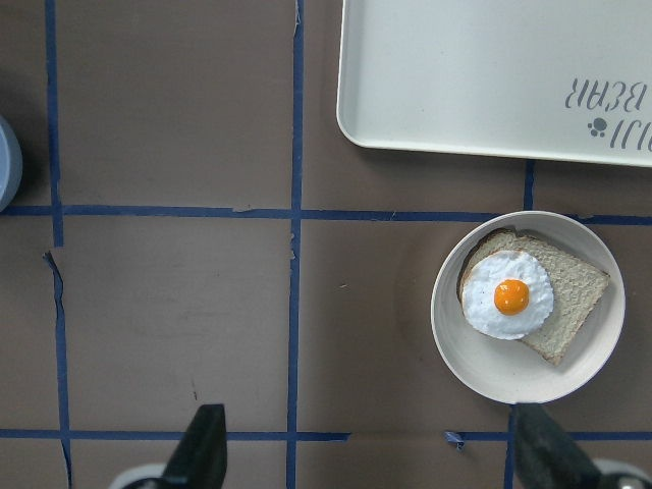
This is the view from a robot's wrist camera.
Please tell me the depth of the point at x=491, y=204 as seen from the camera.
Somewhere near 49.2 centimeters.

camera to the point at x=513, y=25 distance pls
It's 47.2 centimeters away.

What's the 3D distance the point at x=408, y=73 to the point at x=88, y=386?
I get 46.2 centimeters.

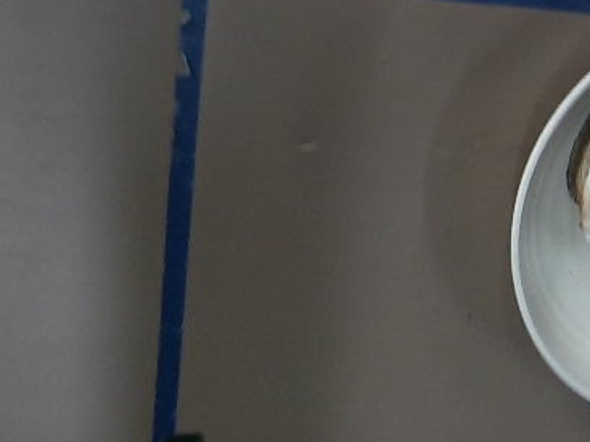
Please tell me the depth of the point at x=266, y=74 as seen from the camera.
Somewhere near 28.5 centimeters.

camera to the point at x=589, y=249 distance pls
It's 31.8 centimeters away.

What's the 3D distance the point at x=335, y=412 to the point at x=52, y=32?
I get 19.8 centimeters.

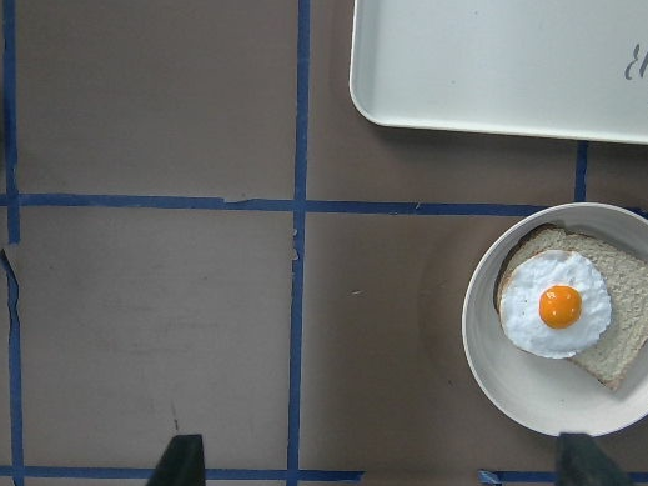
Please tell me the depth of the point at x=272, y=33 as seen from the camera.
Somewhere near 48.0 centimeters.

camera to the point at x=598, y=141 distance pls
It's 49.4 centimeters away.

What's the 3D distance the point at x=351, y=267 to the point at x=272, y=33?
I get 20.7 centimeters.

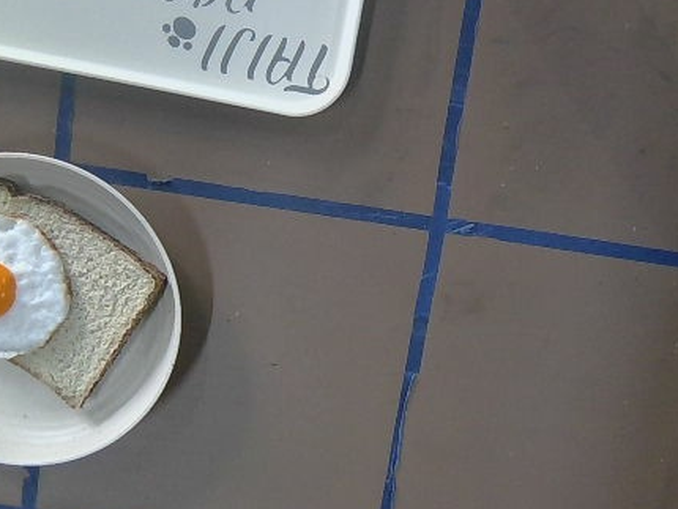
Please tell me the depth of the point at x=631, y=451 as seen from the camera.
Somewhere near 49.7 centimeters.

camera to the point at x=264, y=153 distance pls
It's 47.3 centimeters away.

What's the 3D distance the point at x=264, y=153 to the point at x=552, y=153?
I get 18.6 centimeters.

